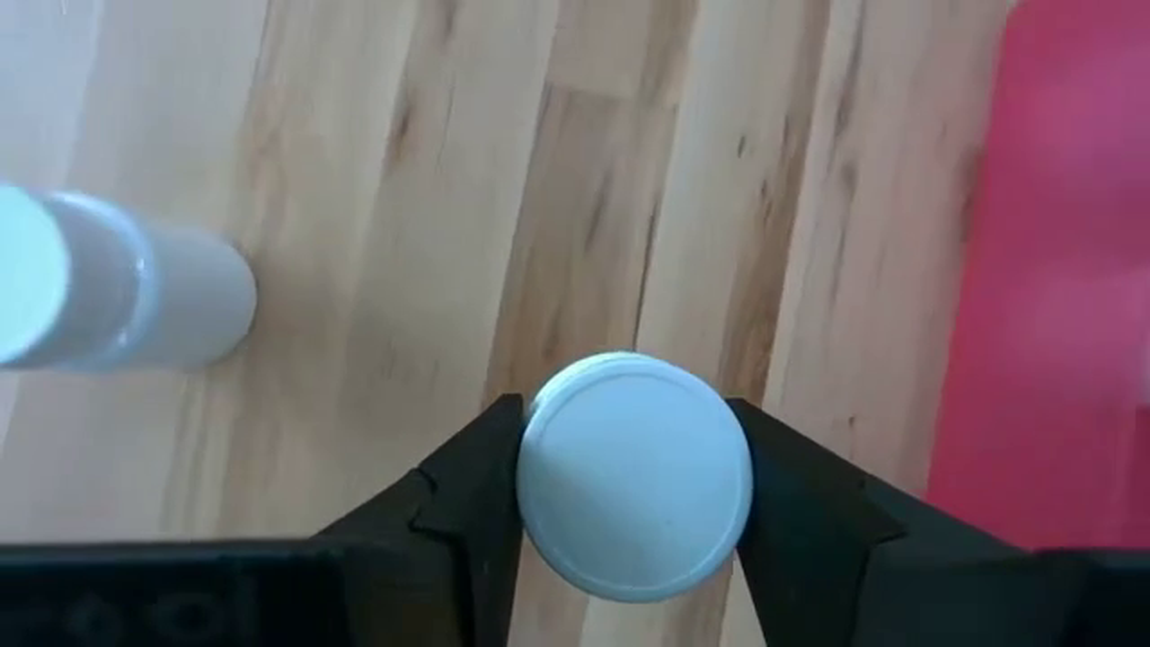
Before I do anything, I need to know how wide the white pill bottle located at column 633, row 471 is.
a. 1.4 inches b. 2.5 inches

a

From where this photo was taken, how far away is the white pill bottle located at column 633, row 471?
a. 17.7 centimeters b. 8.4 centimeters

b

